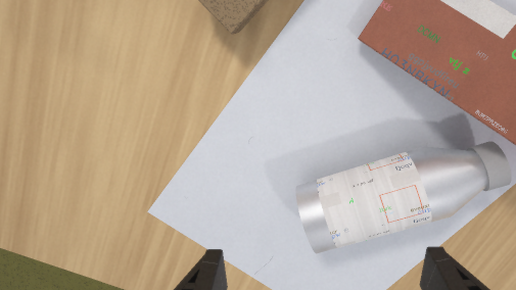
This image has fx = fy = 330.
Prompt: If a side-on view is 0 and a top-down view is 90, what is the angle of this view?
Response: 68 deg

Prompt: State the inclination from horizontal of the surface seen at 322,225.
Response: 17 deg

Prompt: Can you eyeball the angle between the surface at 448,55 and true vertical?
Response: 68 deg

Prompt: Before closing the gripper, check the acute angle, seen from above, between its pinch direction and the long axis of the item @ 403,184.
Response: 19 deg

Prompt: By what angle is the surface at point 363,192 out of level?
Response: 47 deg

